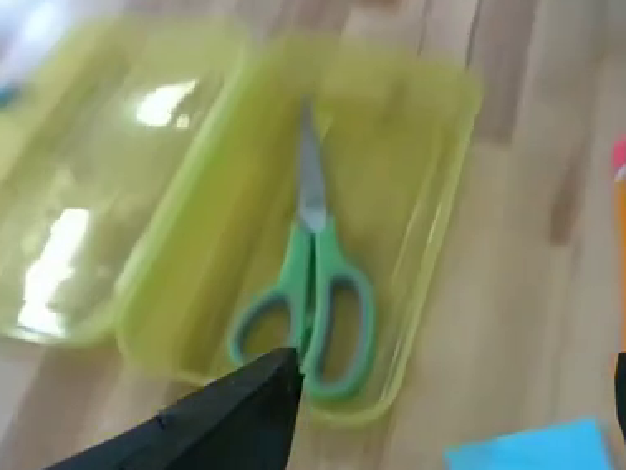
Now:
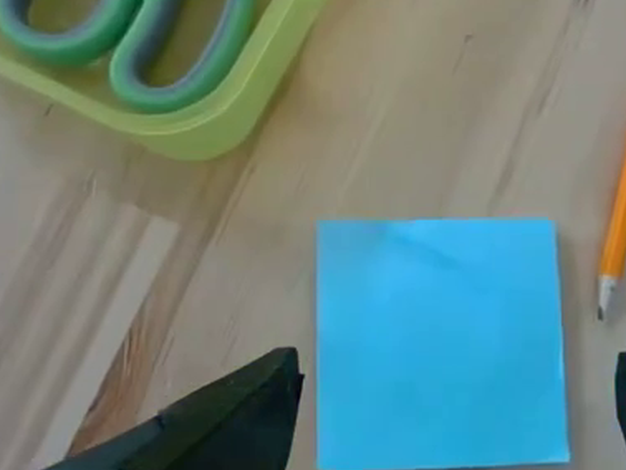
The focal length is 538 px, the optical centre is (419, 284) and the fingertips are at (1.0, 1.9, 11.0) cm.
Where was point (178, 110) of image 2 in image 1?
[351, 398]
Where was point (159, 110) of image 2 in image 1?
[336, 399]
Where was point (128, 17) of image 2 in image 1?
[306, 339]
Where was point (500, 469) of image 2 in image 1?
out of view
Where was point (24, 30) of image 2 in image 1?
[240, 356]
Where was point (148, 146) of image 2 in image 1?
[330, 423]
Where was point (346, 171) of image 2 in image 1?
[454, 413]
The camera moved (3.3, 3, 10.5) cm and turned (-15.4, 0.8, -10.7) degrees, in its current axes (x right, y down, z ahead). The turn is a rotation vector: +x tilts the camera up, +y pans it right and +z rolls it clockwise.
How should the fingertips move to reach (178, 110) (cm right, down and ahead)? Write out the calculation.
In image 1: (351, 398)
Lens distortion: small
Without the rotation = (351, 398) rotated by (15.4, -0.8, 10.7) degrees = (338, 238)
Parallax in x = 338 - 178 = 160 px
Pixels from centre = 338 - 419 = -81 px
Depth = (focal length * move right - pixels from centre * move ahead) / parallax = (538 * 3.3 - (-81) * 10.5) / 160 = (1775.4 - (-850.5)) / 160 = 2625.9 / 160 = 16.4 cm
Right of the camera = (x - centre x) * depth / focal length = (178 - 419) * 16.4 / 538 = -7.3 cm
Down from the camera = (y - centre y) * depth / focal length = (110 - 284) * 16.4 / 538 = -5.3 cm
Offset = (right, down, depth) - fingertips = (-7.3, -5.3, 16.4) - (1.0, 1.9, 11.0) = (-8.3, -7.2, 5.4) cm
Between the fingers? no
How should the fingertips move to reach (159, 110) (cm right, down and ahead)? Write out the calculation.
In image 1: (336, 399)
Lens distortion: small
Without the rotation = (336, 399) rotated by (15.4, -0.8, 10.7) degrees = (324, 236)
Parallax in x = 324 - 159 = 165 px
Pixels from centre = 324 - 419 = -95 px
Depth = (focal length * move right - pixels from centre * move ahead) / parallax = (538 * 3.3 - (-95) * 10.5) / 165 = (1775.4 - (-997.5)) / 165 = 2772.9 / 165 = 16.8 cm
Right of the camera = (x - centre x) * depth / focal length = (159 - 419) * 16.8 / 538 = -8.1 cm
Down from the camera = (y - centre y) * depth / focal length = (110 - 284) * 16.8 / 538 = -5.4 cm
Offset = (right, down, depth) - fingertips = (-8.1, -5.4, 16.8) - (1.0, 1.9, 11.0) = (-9.1, -7.3, 5.8) cm
Between the fingers? no
